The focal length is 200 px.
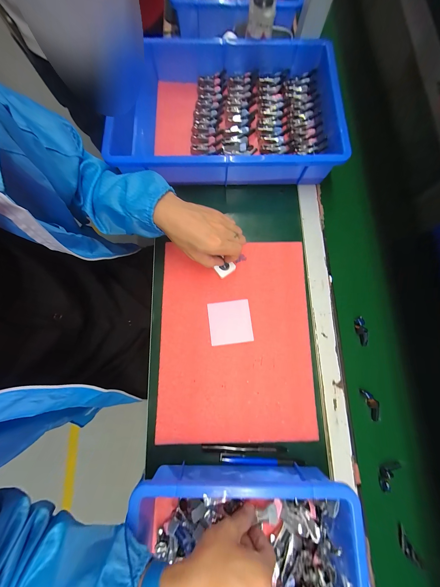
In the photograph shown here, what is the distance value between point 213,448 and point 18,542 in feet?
0.792

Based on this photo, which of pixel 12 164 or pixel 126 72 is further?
pixel 126 72

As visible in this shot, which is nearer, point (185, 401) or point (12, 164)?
point (12, 164)

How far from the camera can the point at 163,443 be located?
12.70 inches

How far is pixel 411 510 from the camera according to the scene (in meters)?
0.476

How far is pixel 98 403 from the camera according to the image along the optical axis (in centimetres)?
37.5

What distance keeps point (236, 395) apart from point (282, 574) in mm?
228

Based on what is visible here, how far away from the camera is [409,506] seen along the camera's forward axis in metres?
0.479

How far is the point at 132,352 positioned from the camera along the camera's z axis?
0.428 m

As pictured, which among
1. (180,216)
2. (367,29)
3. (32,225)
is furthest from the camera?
(367,29)

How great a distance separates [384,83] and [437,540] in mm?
1254

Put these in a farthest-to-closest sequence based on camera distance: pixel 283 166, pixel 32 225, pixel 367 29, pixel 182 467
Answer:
pixel 367 29 > pixel 283 166 > pixel 182 467 > pixel 32 225

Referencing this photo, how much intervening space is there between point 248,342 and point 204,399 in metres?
0.121

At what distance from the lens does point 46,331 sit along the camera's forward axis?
0.264 metres

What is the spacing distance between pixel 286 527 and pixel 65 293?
0.468 m

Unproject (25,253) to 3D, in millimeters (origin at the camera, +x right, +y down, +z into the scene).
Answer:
(-217, -44, 226)

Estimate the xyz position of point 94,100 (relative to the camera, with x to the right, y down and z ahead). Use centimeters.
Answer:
(-26.6, -41.2, 43.1)

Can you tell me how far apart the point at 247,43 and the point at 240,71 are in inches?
2.36

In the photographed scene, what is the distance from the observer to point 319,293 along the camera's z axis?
38.3 centimetres

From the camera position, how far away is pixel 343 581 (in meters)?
0.269

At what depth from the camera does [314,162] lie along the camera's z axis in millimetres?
346

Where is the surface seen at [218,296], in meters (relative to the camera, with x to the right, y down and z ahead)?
(-0.003, 0.006, 0.374)
